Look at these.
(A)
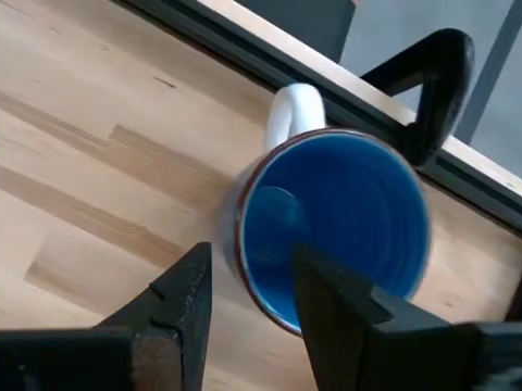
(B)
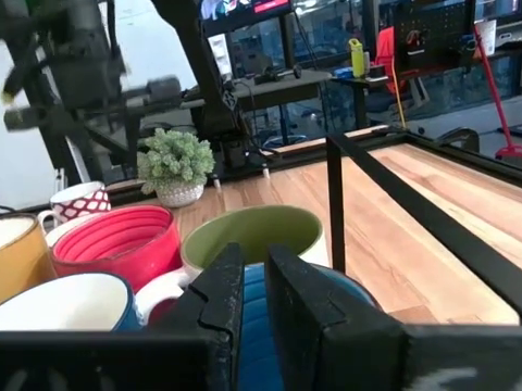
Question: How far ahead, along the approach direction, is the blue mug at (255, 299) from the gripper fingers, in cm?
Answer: 5.0cm

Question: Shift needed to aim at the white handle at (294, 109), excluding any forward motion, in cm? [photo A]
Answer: 2.4cm right / 3.6cm up

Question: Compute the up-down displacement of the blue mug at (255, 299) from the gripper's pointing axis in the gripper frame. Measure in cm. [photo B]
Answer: 5.4cm down

